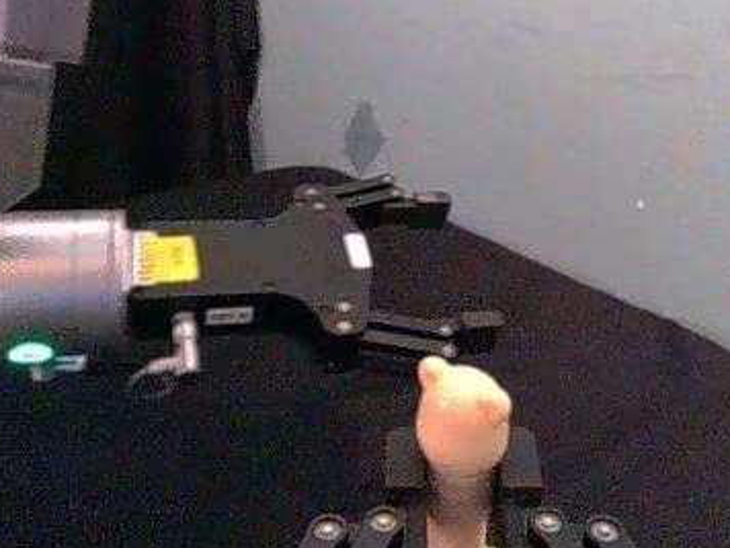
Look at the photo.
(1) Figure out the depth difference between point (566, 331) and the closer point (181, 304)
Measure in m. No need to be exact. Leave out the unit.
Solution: 0.23
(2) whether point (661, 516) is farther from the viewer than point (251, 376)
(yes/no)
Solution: no
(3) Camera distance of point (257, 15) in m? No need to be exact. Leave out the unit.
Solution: 0.92
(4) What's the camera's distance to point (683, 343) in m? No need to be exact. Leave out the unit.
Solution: 0.52
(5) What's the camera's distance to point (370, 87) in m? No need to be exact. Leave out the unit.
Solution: 0.78
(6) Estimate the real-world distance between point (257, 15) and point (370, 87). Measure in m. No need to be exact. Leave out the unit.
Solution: 0.22
